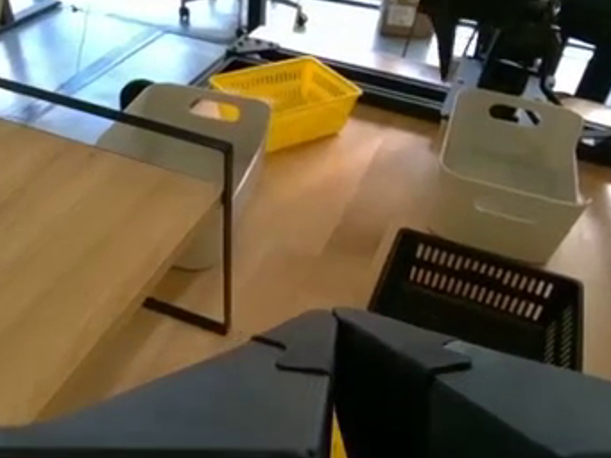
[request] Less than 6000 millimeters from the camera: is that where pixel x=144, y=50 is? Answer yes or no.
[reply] Yes.
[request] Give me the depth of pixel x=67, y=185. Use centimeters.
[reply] 38.7 centimeters.
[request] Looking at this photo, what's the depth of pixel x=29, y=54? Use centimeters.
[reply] 234.1 centimeters.
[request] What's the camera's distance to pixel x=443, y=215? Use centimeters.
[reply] 59.4 centimeters.
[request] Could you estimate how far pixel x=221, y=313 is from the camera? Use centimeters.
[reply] 51.1 centimeters.
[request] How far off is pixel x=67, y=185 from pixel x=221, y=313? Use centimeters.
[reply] 18.5 centimeters.
